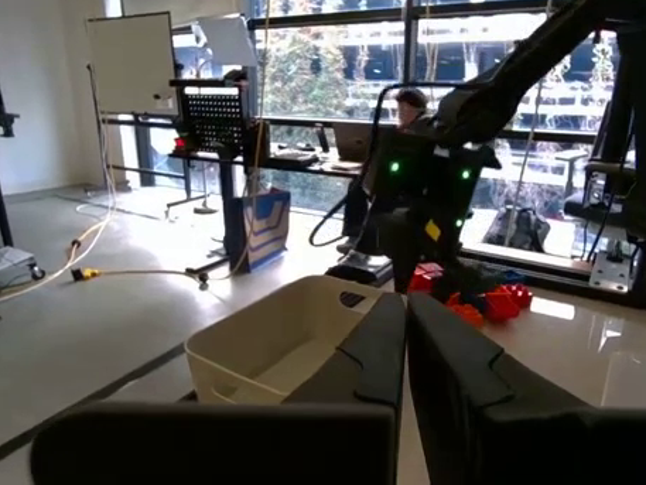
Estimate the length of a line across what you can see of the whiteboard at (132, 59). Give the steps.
Real span ≈ 74.5 cm
Edge pixels: (128, 17), (137, 111)
Span in the image = √((137 - 128)² + (111 - 17)²) = 94 px
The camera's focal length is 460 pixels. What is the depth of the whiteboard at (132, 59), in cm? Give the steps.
Distance from the camera = focal length · real span / span in the image = 460 · 74.5 / 94 = 364.6 cm
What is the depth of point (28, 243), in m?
3.40
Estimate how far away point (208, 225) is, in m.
3.88
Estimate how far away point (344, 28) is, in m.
3.58
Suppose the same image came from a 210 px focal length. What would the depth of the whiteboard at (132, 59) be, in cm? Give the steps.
Distance from the camera = focal length · real span / span in the image = 210 · 74.5 / 94 = 166.4 cm
